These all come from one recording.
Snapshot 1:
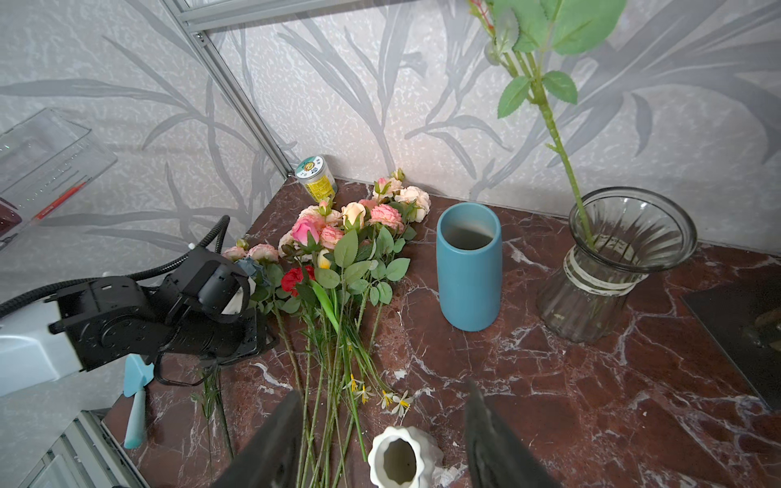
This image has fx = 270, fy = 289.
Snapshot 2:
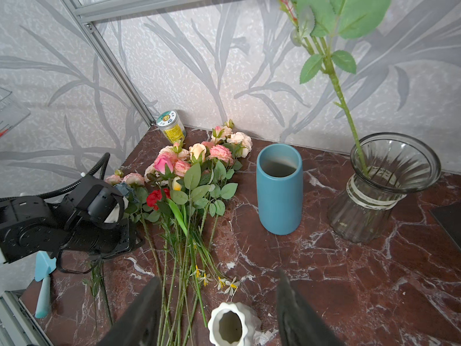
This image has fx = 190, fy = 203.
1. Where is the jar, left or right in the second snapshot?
right
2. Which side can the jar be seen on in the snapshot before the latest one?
right
